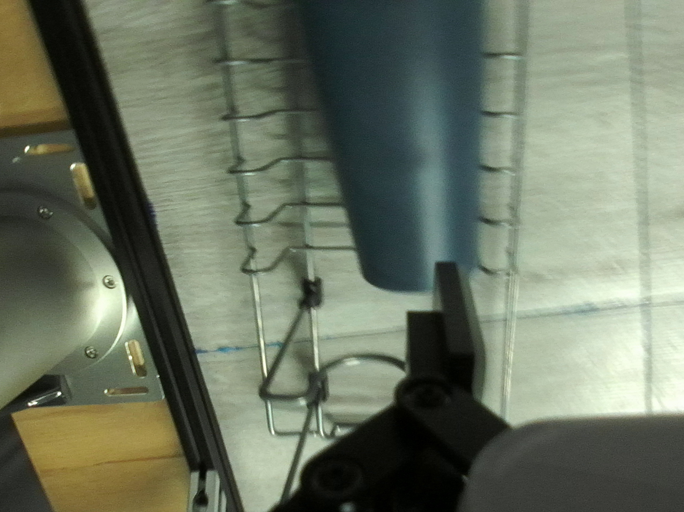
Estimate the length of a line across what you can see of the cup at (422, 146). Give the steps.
Real size ≈ 6.8 cm
Opposite edges: (330, 146), (480, 146)
Apparent size = 480 - 330 = 150 px
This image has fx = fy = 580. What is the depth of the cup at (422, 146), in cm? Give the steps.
Depth = focal length * real size / apparent size = 580 * 6.8 / 150 = 26.3 cm
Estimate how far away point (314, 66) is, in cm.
24.8
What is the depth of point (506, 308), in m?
0.36
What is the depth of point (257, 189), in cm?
34.5
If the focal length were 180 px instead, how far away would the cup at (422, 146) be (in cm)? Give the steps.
Depth = focal length * real size / apparent size = 180 * 6.8 / 150 = 8.2 cm
